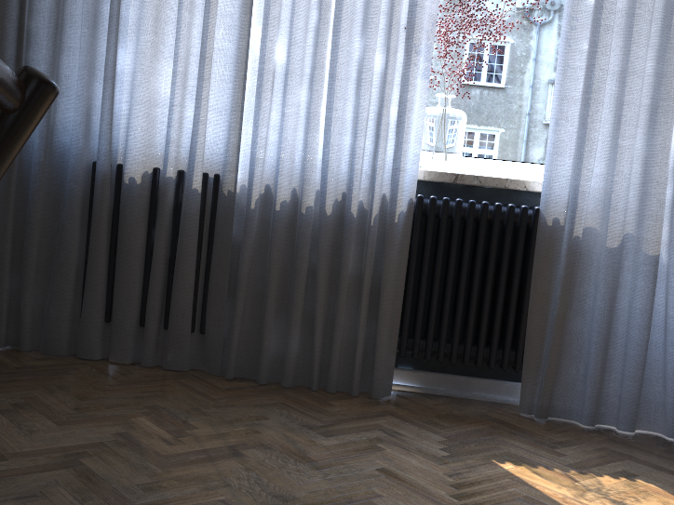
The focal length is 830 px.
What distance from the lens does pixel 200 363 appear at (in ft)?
10.1

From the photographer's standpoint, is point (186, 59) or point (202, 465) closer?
point (202, 465)

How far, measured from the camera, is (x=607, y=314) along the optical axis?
287 centimetres

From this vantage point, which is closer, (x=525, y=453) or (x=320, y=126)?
(x=525, y=453)

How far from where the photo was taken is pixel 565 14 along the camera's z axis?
2.86 meters

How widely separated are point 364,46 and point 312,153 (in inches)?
16.3

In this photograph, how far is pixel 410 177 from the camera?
2.93m

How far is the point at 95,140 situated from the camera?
305 centimetres

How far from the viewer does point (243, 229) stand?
9.68 feet

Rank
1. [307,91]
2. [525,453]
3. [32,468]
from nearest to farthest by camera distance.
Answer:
[32,468], [525,453], [307,91]

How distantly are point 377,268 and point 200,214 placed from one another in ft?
2.22

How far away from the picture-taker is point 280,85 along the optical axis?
295 centimetres

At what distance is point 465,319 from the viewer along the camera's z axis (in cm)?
306

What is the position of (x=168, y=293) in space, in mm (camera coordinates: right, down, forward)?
(-628, 152, 3051)

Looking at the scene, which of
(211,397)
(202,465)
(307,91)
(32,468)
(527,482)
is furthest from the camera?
(307,91)

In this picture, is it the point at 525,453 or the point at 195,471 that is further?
the point at 525,453

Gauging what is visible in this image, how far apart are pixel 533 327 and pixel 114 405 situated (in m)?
1.46

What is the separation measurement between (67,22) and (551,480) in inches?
89.9

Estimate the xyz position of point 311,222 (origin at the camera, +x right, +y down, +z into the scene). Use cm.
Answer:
(-9, -11, 293)

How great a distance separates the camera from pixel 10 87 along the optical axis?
50cm

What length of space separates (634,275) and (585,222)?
0.25m

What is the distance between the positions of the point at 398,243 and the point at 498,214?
37cm

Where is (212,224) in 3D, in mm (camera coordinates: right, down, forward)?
(-456, -102, 3019)
